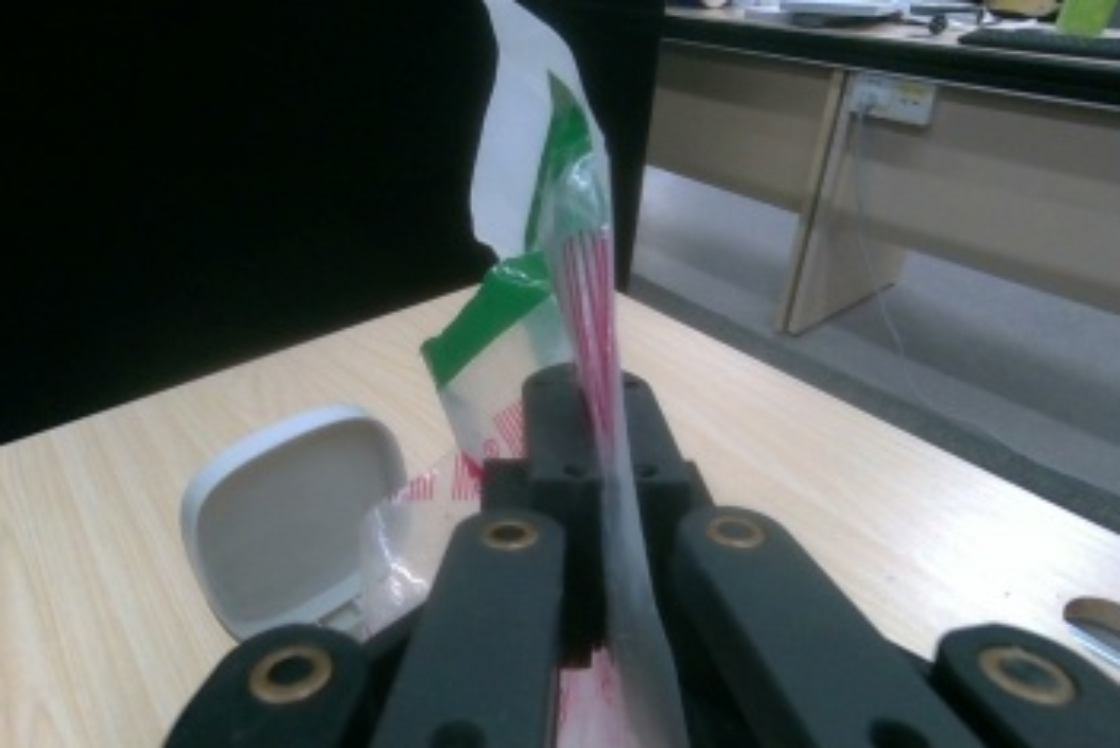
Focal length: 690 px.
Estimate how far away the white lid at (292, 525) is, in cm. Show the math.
Physical size ≈ 7.5 cm
Opposite edges: (196, 567), (404, 478)
Size in pixels = sqrt((404 - 196)^2 + (567 - 478)^2) = 226 px
Distance from the camera = focal length * physical size / size in pixels = 690 * 7.5 / 226 = 22.9 cm
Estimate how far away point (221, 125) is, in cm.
80.4
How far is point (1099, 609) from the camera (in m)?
0.37
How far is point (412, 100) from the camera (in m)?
0.94
